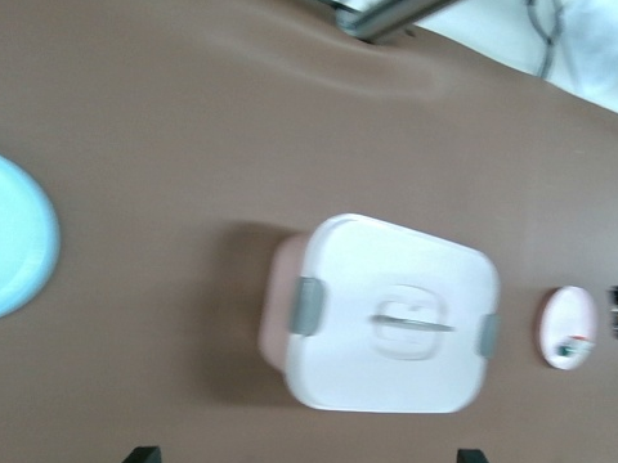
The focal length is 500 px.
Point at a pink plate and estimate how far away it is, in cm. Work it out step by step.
Position in the image: (567, 328)
Opposite edges: (561, 369), (572, 285)
Size in pixels = √((572 - 561)² + (369 - 285)²) = 85 px
Real size ≈ 18.8 cm
Depth = focal length · real size / size in pixels = 500 · 18.8 / 85 = 110.6 cm
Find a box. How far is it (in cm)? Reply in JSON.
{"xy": [392, 313], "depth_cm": 63.8}
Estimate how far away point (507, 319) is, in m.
1.003
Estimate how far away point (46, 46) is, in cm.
53.9
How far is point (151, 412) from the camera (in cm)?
63.5
